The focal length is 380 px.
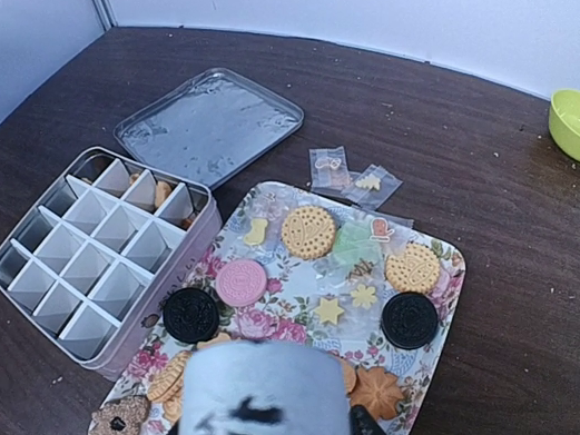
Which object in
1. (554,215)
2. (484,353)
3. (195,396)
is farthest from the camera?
(554,215)

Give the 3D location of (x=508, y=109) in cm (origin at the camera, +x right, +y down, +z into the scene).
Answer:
(29.7, -14.5, 44.0)

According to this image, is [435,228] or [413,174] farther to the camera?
[413,174]

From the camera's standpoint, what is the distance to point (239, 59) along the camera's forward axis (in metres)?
0.546

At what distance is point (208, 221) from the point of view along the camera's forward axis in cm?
31.8

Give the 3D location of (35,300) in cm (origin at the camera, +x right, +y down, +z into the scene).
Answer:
(-24.1, 7.9, 29.5)

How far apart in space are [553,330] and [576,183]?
0.198m

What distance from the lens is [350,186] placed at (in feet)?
1.222

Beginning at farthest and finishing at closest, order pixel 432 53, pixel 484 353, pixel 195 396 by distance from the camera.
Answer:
pixel 432 53, pixel 484 353, pixel 195 396

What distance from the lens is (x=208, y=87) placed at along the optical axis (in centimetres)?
50.0

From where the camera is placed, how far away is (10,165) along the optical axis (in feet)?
1.508

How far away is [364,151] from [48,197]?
34.5 centimetres

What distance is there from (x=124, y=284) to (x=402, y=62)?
1.549 feet

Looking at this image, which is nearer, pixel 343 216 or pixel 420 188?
pixel 343 216

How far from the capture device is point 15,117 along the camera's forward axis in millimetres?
541

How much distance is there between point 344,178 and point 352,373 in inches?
7.70

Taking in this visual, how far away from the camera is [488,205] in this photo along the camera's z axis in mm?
352

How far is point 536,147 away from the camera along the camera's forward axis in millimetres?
397

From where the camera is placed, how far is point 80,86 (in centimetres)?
56.4

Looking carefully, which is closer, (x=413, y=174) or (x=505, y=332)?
(x=505, y=332)

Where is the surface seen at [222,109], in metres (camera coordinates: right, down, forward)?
(-0.086, -0.139, 0.467)

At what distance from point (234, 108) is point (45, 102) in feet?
1.232

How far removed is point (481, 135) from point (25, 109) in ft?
2.401
